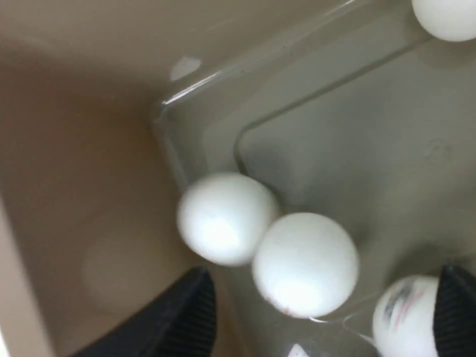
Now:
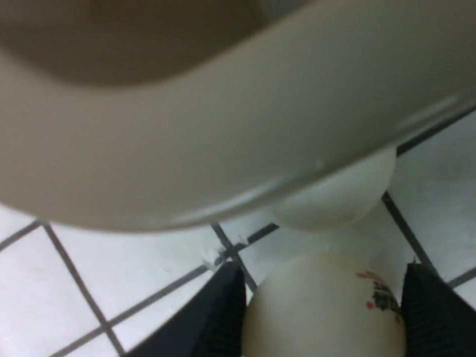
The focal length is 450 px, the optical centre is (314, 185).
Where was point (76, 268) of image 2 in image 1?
out of view
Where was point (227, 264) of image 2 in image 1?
on the gripper
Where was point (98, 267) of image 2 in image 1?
out of view
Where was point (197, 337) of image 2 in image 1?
on the gripper
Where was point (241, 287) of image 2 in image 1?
on the gripper
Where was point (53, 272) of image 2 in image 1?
out of view
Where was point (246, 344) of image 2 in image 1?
on the gripper
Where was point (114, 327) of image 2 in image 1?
out of view
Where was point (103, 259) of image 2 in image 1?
out of view
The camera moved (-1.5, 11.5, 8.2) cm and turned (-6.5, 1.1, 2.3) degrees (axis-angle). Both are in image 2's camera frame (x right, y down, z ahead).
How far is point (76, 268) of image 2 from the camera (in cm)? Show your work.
In image 1: out of view, so can't triangulate
Depth by eye ~ 13.3 cm
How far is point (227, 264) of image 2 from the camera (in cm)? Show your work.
In image 1: it moves with the camera, so can't triangulate
Depth by eye ~ 11.6 cm
